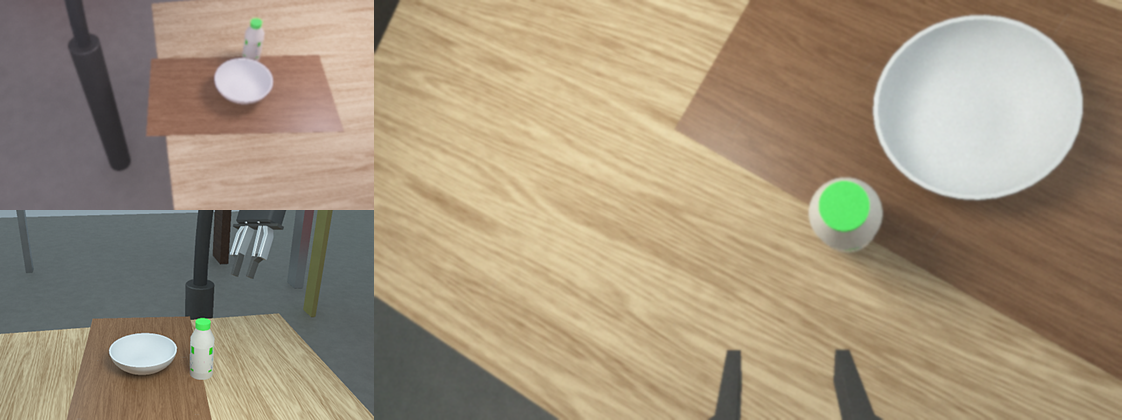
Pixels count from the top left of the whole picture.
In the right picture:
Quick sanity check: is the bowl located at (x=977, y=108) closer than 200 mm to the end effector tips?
No.
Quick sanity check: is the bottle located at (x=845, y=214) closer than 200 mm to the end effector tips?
Yes.
